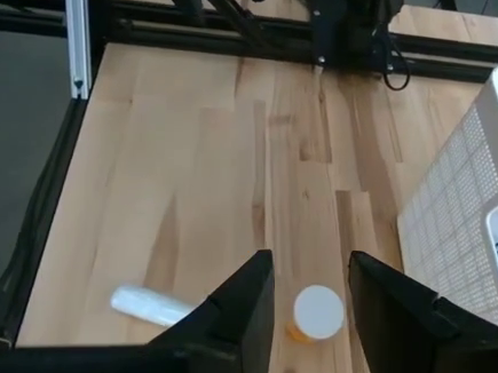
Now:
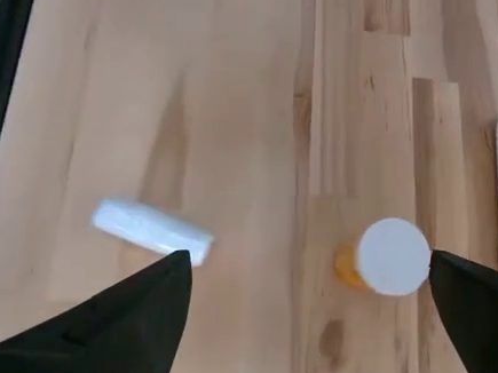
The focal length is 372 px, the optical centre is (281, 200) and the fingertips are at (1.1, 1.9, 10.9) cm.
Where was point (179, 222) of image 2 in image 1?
[171, 300]
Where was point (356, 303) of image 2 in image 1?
[303, 354]
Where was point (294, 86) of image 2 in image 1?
[253, 200]
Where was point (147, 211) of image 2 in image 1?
[149, 293]
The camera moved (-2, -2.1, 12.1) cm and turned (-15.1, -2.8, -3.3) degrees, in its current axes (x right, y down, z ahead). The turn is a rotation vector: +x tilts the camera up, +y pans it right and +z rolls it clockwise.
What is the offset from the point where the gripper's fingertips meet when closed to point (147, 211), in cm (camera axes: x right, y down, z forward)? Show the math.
Same point in image 1: (149, 293)
Lens distortion: small
Without the rotation = (149, 293) rotated by (15.1, 2.8, 3.3) degrees = (170, 186)
Shift in y = 186 − 211 = -25 px
Pixels from centre = 186 − 200 = -14 px
Depth = (focal length × move down − pixels from centre × move ahead) / shift = (372 × (-2.1) − (-14) × 12.1) / (-25) = (-781.2 − (-169.4)) / (-25) = -611.8 / (-25) = 24.5 cm
Right of the camera = (x − centre x) × depth / focal length = (147 − 281) × 24.5 / 372 = -8.8 cm
Down from the camera = (y − centre y) × depth / focal length = (211 − 200) × 24.5 / 372 = 0.7 cm
Offset = (right, down, depth) − fingertips = (-8.8, 0.7, 24.5) − (1.1, 1.9, 10.9) = (-9.9, -1.2, 13.6) cm
Between the fingers? no
